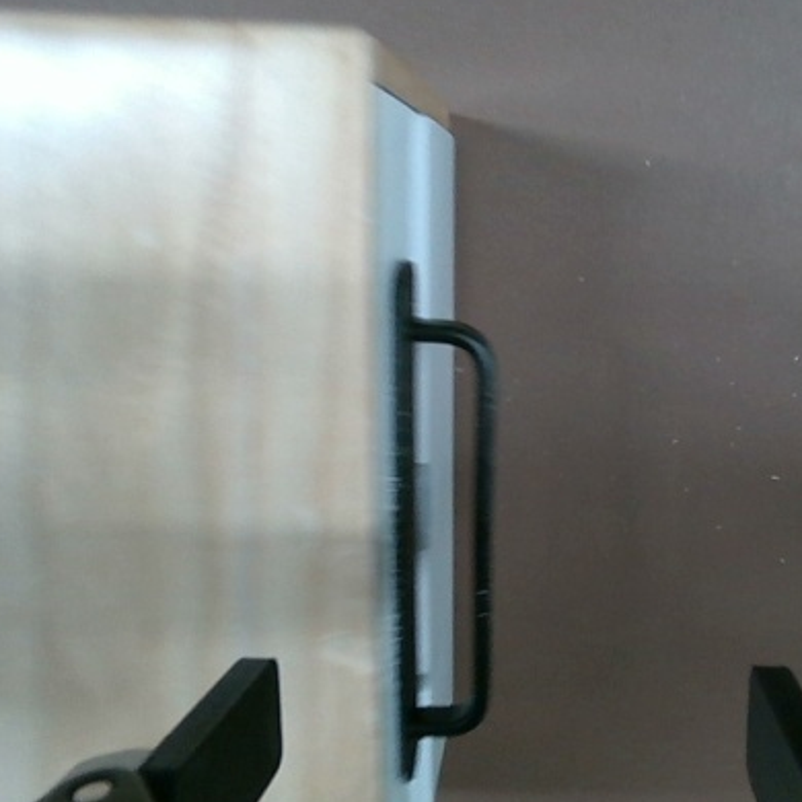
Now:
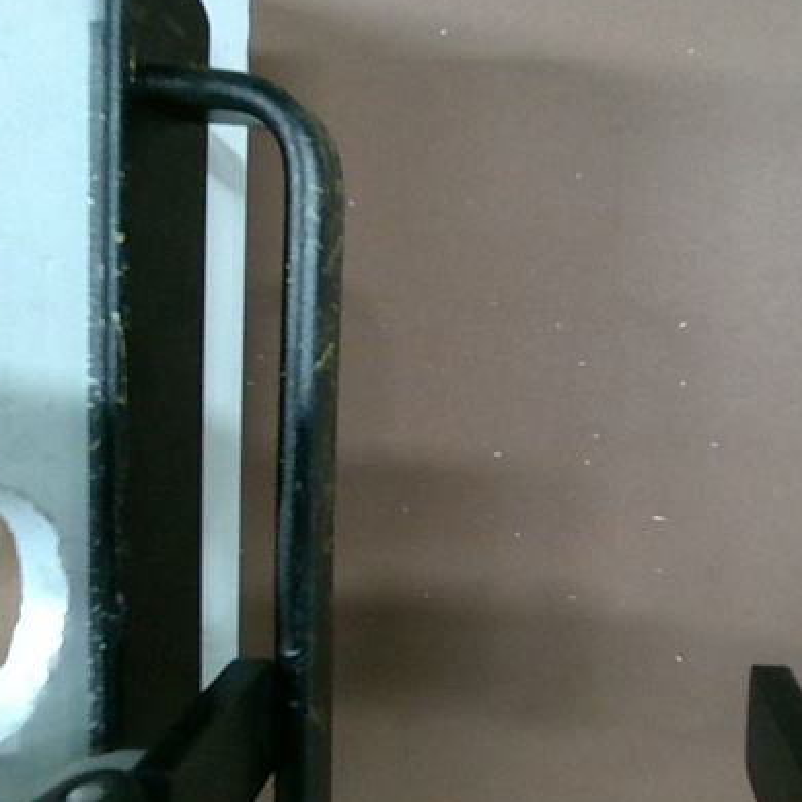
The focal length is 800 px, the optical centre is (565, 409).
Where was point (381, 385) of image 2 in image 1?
[599, 398]
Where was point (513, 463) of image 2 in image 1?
[684, 445]
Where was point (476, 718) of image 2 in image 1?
[655, 599]
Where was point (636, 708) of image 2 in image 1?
[754, 588]
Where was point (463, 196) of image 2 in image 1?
[657, 275]
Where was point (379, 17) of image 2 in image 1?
[602, 151]
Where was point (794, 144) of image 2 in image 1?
out of view
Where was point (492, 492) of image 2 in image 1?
[670, 463]
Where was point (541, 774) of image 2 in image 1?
[694, 629]
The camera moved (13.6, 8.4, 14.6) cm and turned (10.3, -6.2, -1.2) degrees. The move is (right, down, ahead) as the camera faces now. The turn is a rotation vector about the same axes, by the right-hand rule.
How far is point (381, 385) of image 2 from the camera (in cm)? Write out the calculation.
In image 1: (599, 398)
Lens distortion: small
Corrected for the turn = (599, 398) rotated by (-10.3, 6.2, 1.2) degrees = (686, 546)
Disparity in x = 686 − 381 = 305 px
Pixels from centre = 686 − 565 = 121 px
Depth = (focal length × move right − pixels from centre × move ahead) / disparity = (800 × 13.6 − 121 × 14.6) / 305 = (10880 − 1766.6) / 305 = 9113.4 / 305 = 29.9 cm
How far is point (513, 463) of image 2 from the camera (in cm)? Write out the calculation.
In image 1: (684, 445)
Lens distortion: small
Corrected for the turn = (684, 445) rotated by (-10.3, 6.2, 1.2) degrees = (776, 598)
Disparity in x = 776 − 513 = 263 px
Pixels from centre = 776 − 565 = 211 px
Depth = (focal length × move right − pixels from centre × move ahead) / disparity = (800 × 13.6 − 211 × 14.6) / 263 = (10880 − 3080.6) / 263 = 7799.4 / 263 = 29.7 cm
